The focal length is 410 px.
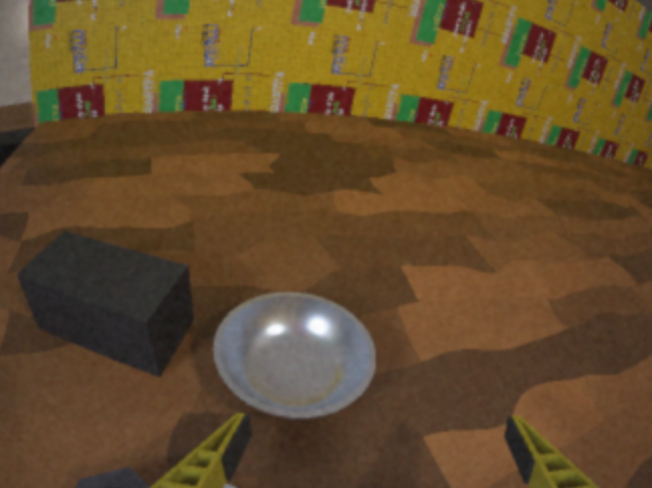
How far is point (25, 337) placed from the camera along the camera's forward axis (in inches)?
7.33

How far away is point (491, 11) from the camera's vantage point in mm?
547

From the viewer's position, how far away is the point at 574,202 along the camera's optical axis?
1.592 ft

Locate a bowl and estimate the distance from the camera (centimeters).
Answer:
[293,355], 20.7 centimeters

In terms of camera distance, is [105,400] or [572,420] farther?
[572,420]

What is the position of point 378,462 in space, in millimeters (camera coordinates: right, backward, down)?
(22, -164, 99)

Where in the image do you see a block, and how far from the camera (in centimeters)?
[110,299], 17.1 centimeters

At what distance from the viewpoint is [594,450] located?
17.3cm

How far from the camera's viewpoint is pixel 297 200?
35.3cm

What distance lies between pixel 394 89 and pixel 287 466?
0.57 metres

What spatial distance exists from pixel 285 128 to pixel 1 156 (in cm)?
159.9

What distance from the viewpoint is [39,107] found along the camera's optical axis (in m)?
0.45

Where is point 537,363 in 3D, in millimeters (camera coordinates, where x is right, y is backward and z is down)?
(136, -227, 77)

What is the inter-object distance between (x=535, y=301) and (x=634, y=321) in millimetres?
112

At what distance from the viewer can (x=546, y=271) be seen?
0.32 m

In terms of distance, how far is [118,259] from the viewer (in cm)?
19.5

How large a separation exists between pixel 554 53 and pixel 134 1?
0.70m

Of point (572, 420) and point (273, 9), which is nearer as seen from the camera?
point (572, 420)
